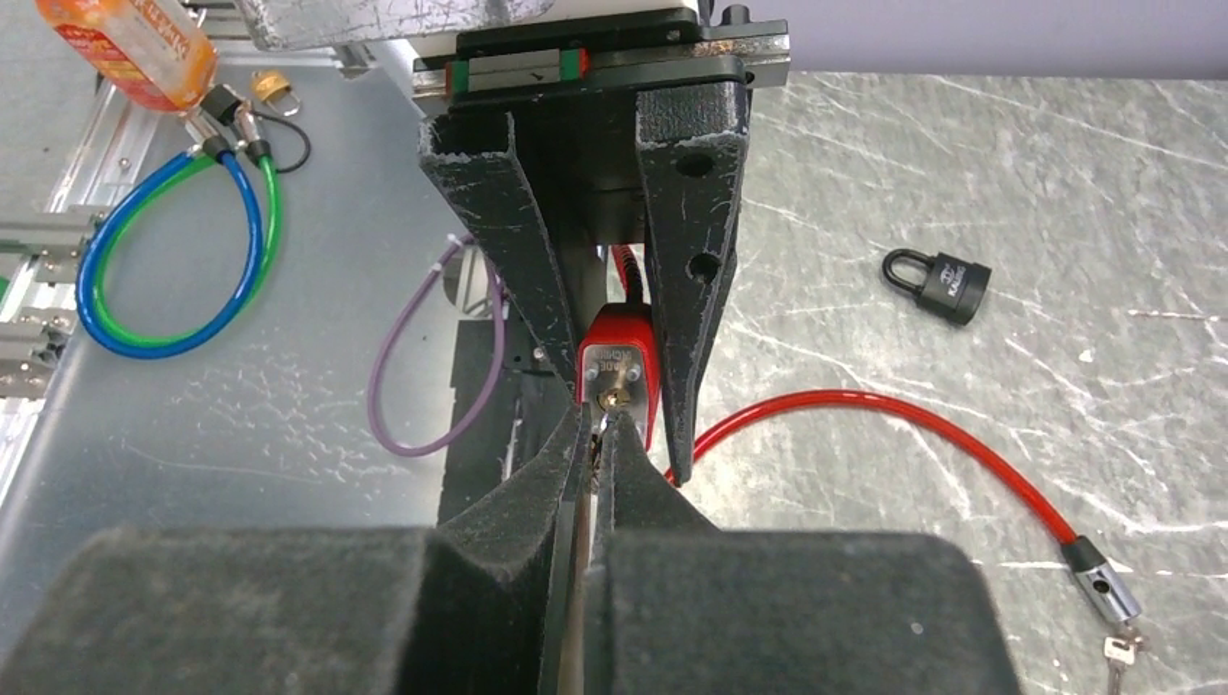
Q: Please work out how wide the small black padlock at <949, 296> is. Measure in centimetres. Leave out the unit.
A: 5.3
